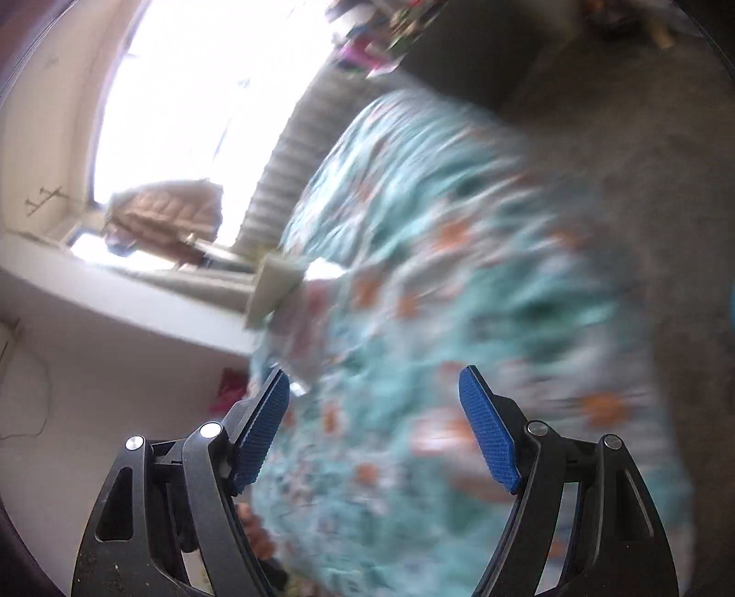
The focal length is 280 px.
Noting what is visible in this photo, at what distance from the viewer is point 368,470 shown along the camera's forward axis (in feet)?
0.472

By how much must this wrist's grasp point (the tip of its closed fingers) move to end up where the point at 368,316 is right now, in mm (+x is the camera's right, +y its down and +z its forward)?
(-6, -28, 51)

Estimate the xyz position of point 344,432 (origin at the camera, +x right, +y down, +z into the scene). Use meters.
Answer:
(-0.021, 0.087, 0.174)

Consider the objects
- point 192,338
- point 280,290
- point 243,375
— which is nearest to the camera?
point 280,290

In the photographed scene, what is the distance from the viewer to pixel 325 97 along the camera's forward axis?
5.685ft

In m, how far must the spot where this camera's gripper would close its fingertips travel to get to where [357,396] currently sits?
0.050

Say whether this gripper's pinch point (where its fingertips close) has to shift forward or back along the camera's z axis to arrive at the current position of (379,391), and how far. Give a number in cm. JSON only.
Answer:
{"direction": "forward", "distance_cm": 2.4}

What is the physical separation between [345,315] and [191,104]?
2484 millimetres

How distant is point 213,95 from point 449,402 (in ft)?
8.240

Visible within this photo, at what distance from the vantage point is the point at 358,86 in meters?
1.709

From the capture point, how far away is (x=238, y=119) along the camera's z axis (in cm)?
168.5

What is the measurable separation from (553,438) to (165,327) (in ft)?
5.101

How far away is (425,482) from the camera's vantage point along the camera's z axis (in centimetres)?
10.8

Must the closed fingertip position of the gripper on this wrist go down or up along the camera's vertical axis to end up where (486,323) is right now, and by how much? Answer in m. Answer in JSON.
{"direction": "up", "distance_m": 0.028}

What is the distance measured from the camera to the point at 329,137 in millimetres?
1977

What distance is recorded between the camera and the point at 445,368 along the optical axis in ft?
0.382

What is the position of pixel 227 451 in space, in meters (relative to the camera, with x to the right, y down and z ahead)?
(-0.045, 0.045, 0.069)

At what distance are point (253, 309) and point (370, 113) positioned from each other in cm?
29.5

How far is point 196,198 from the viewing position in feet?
5.567

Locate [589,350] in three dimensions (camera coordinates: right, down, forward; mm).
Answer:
(73, 16, 75)

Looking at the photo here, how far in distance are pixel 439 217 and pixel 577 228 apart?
0.071m

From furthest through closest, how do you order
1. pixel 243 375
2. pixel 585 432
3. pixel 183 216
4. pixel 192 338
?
1. pixel 183 216
2. pixel 243 375
3. pixel 192 338
4. pixel 585 432

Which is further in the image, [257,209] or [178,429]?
[257,209]

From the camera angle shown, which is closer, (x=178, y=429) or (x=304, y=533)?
(x=304, y=533)

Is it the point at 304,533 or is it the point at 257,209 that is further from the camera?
the point at 257,209

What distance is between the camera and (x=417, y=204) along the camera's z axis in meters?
0.157

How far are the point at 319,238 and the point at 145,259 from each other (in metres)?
2.190
